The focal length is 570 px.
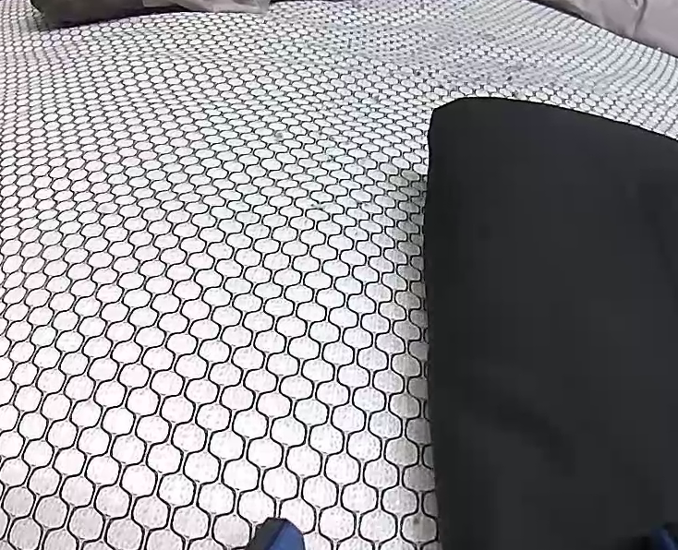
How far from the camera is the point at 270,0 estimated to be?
1.776 ft

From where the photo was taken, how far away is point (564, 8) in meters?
0.615

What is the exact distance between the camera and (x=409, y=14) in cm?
56.1

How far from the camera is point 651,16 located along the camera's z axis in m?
0.578

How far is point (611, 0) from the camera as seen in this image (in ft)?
1.942

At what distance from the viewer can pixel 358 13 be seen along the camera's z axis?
548 mm
